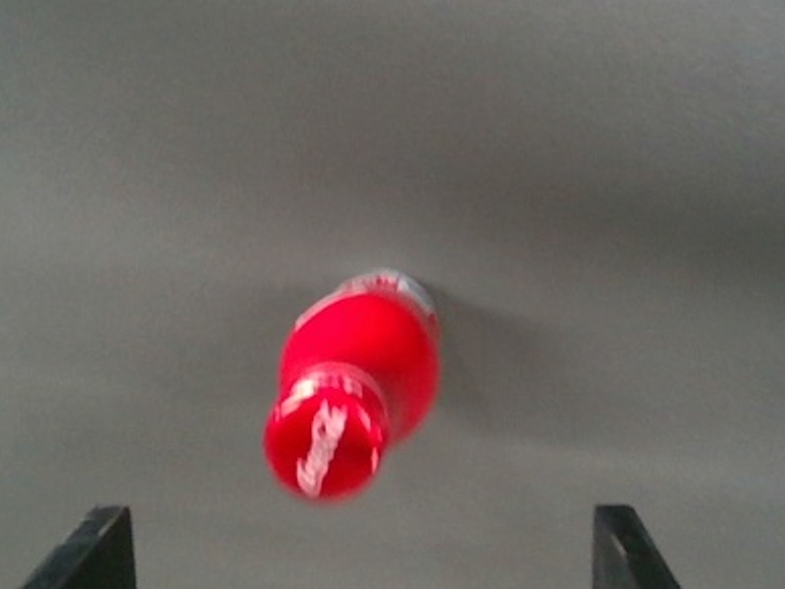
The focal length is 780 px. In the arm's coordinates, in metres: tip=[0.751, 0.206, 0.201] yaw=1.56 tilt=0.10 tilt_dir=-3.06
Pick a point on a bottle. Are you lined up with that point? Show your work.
Bottle: at (349, 383)
Going straight down, the gripper lands at: (365, 467)
Gap right in the image ≈ -0.004 m
Gap up in the image ≈ 0.019 m
Image right, in the arm's axes = (cos(yaw), sin(yaw)) = (cos(1.56), sin(1.56)) = (0.011, 1.000)
Image up, in the arm's axes = (-sin(yaw), cos(yaw)) = (-1.000, 0.011)
Move = gap right · image right + gap up · image up = -0.004 · (0.011, 1.000) + 0.019 · (-1.000, 0.011) = (-0.019, -0.004) m
New position = tip + move = (0.751, 0.206) + (-0.019, -0.004) = (0.732, 0.202) m
Length of the move = √((-0.019)² + (-0.004)²) = 0.019 m
Lined up (within 0.02 m)? 0.019 < 0.02, so yes
